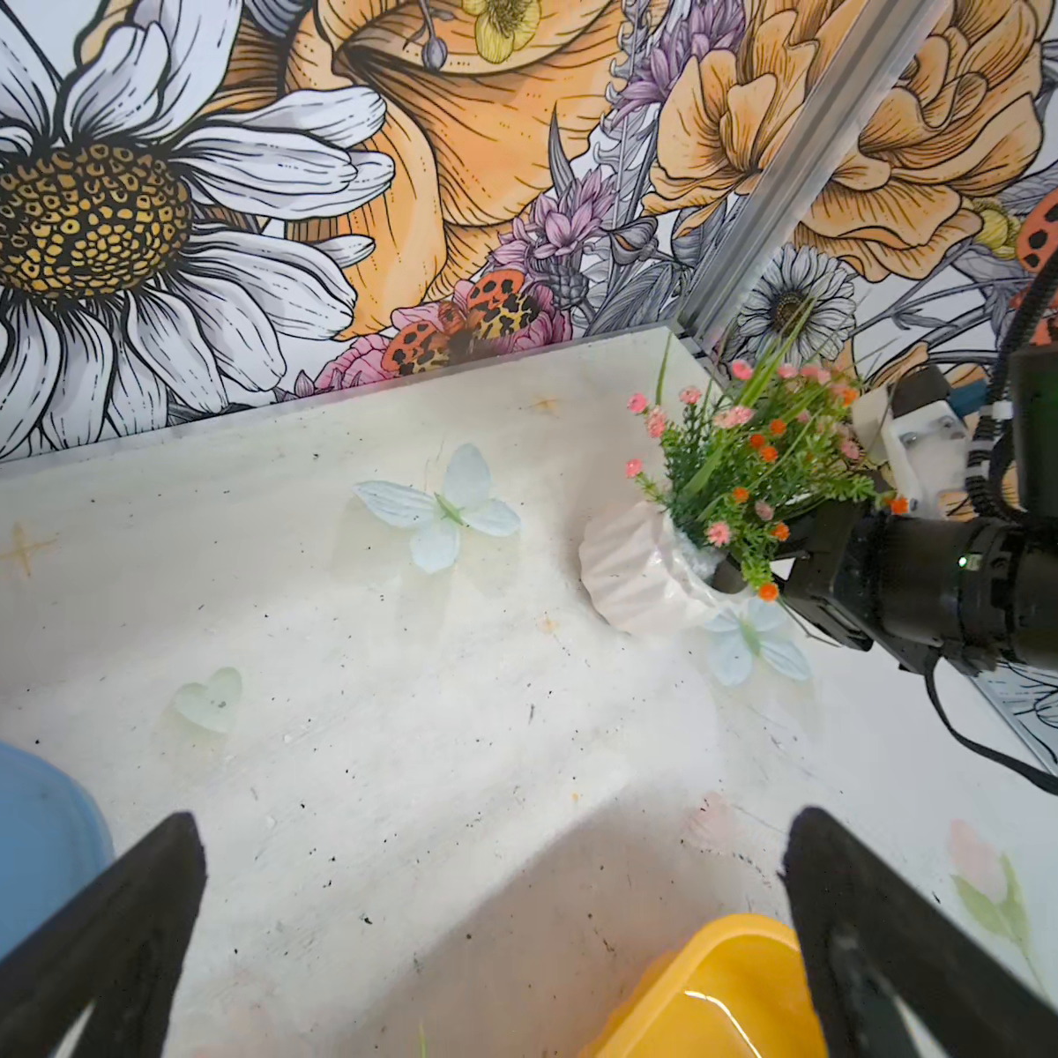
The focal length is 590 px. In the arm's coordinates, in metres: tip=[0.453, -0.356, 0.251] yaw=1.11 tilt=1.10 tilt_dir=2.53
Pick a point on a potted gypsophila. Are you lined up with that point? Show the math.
Potted gypsophila: pixel (759, 446)
Spot straight below the gripper: (363, 921)
Error right in the image ≈ 0.173 m
Error up in the image ≈ 0.200 m
Image right, in the arm's axes = (cos(yaw), sin(yaw)) = (cos(1.11), sin(1.11)) = (0.445, 0.896)
Image up, in the arm's axes = (-sin(yaw), cos(yaw)) = (-0.896, 0.445)
Move = error right · image right + error up · image up = 0.173 · (0.445, 0.896) + 0.200 · (-0.896, 0.445) = (-0.102, 0.244) m
Goal = tip + move = (0.453, -0.356) + (-0.102, 0.244) = (0.351, -0.112) m
Length of the move = √((-0.102)² + 0.244²) = 0.264 m
Lined up (within 0.02 m)? 0.264 ≥ 0.02, so no
